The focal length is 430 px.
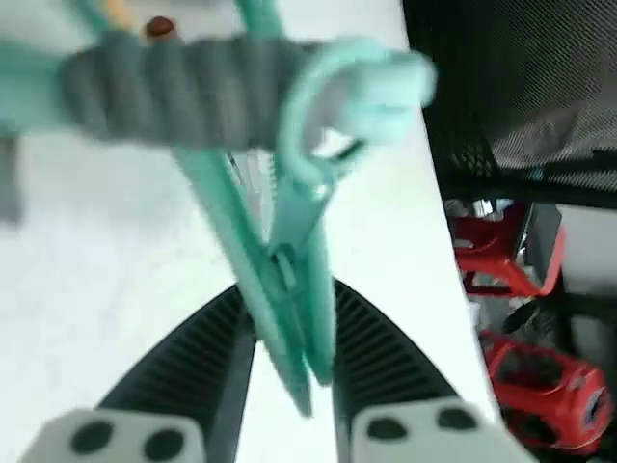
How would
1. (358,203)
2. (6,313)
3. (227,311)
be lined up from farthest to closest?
1. (358,203)
2. (6,313)
3. (227,311)

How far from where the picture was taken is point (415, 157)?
0.49m

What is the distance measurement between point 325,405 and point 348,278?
12.0 centimetres

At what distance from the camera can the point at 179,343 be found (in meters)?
0.10

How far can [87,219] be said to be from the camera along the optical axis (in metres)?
0.28

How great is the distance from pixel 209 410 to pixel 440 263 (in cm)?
45.9

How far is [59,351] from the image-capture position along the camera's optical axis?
270 millimetres

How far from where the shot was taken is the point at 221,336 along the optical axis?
0.11 meters

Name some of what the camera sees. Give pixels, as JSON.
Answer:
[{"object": "grey ribbed cord", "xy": [194, 81]}]

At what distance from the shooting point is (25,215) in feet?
0.85

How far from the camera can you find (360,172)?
1.421 feet

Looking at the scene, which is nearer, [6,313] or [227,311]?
[227,311]

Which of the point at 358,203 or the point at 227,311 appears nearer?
the point at 227,311

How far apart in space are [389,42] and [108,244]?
0.34 metres

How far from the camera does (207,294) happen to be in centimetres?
33.0

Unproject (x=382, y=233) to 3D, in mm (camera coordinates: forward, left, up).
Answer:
(452, -66, -2)

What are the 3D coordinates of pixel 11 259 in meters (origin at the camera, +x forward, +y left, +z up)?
(0.255, 0.180, -0.016)

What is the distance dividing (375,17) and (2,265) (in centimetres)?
39.1
